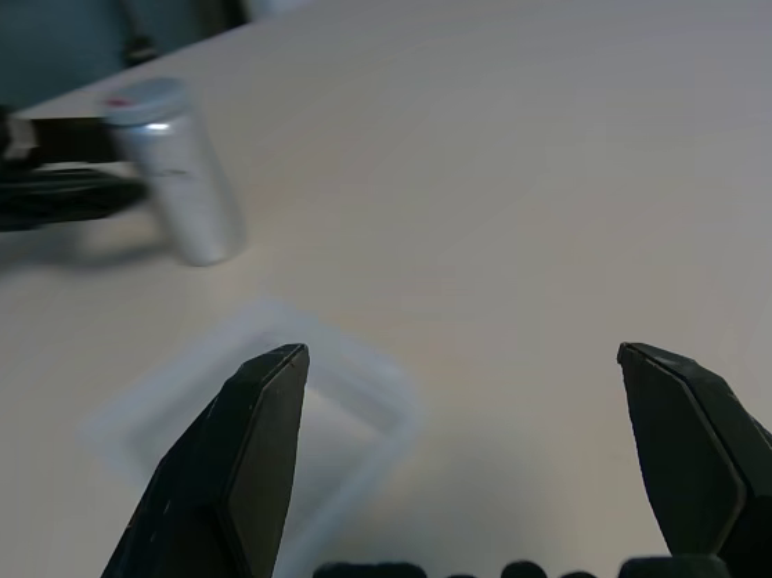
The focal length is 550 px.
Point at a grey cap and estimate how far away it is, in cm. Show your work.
Position in the image: (150, 100)
Edge pixels: (104, 112), (186, 91)
Size in pixels = sqrt((186 - 104)^2 + (112 - 91)^2) = 85 px
Physical size: about 4.8 cm
Depth = focal length * physical size / size in pixels = 550 * 4.8 / 85 = 31.1 cm
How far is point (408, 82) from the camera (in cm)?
60.1
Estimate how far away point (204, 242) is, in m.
0.374
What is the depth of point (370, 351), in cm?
29.9
